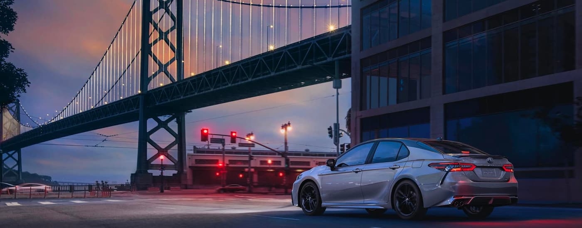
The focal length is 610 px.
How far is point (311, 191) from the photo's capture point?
12.0 meters

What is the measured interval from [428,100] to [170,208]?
19748 mm

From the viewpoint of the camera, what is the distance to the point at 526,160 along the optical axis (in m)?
26.8

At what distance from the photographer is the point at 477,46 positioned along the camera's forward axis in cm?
2975

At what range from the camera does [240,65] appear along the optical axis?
204 ft

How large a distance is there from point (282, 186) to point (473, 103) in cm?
4393

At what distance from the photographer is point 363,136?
39.2 metres

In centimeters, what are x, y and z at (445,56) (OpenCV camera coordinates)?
(812, -303, 3206)

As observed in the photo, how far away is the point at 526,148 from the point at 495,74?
12.5 ft

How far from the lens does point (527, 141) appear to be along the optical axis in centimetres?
2686

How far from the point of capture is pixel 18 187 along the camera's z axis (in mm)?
56469

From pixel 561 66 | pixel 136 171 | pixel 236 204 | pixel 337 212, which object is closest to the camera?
pixel 337 212

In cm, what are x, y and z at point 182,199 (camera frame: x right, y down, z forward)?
(-506, 399, 2848)

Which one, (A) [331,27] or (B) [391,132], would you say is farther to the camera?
(A) [331,27]

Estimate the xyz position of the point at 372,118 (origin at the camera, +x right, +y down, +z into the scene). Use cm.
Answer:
(508, 27, 3816)

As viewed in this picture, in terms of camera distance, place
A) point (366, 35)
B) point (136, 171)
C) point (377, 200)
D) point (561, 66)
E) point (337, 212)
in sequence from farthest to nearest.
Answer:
point (136, 171) → point (366, 35) → point (561, 66) → point (337, 212) → point (377, 200)

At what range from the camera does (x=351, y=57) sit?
139 feet

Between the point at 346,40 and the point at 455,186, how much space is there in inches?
1507

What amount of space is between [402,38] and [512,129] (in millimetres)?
9887

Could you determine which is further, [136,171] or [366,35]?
[136,171]

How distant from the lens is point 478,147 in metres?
29.8

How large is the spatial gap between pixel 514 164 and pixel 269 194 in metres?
22.9

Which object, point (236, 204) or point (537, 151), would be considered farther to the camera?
point (537, 151)
